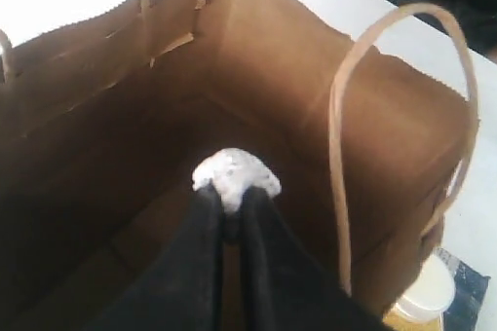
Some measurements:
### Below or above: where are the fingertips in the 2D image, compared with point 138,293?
above

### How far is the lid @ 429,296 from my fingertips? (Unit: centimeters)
21.3 centimeters

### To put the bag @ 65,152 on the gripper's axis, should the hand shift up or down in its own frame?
down

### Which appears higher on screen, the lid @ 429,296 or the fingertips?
the fingertips

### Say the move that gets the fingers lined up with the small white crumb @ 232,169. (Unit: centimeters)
0.0 centimeters left; 1.5 centimeters up

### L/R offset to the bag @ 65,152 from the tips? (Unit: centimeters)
9.1 centimeters left

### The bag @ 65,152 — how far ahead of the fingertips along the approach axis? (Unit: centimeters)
14.0 centimeters

